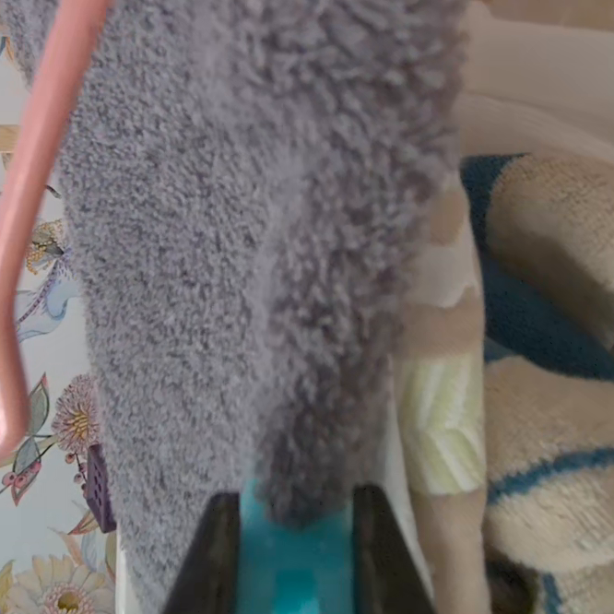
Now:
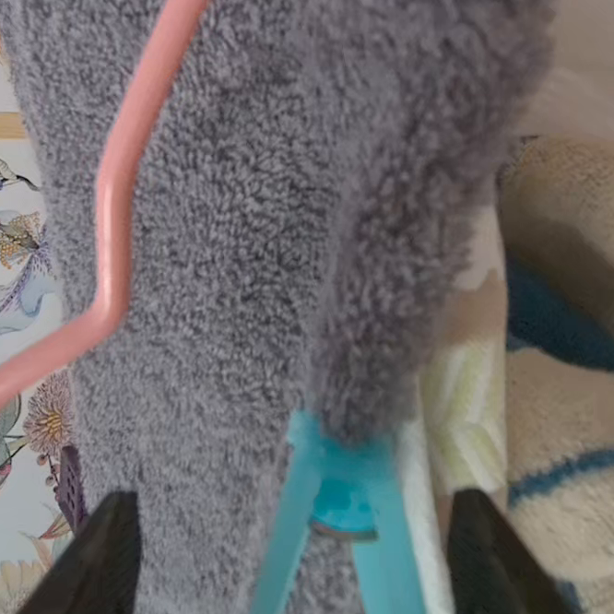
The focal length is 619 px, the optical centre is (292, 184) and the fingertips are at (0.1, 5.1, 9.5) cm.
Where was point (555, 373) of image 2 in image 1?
[535, 381]
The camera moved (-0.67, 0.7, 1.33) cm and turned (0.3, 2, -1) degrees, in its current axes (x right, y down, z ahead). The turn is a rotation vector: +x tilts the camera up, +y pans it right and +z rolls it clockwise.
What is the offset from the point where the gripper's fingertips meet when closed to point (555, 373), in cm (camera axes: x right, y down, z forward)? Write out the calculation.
In image 1: (535, 381)
Lens distortion: small
With the camera's turn undone = (535, 381) rotated by (-0.3, -2, 1) degrees = (507, 386)
Parallax in x = 507 - 555 = -48 px
Pixels from centre = 507 - 292 = 215 px
Depth = (focal length * move right - pixels from centre * move ahead) / parallax = (619 * (-0.67) - 215 * 1.33) / (-48) = (-414.73 - 285.95) / (-48) = -700.68 / (-48) = 14.6 cm
Right of the camera: about 6.2 cm
Down from the camera: about 4.2 cm
From the fingertips = (right, down, depth) - fingertips = (6.2, 4.2, 14.6) - (0.1, 5.1, 9.5) = (6.1, -0.9, 5.1) cm
Would closing now pinch that exact spot? no
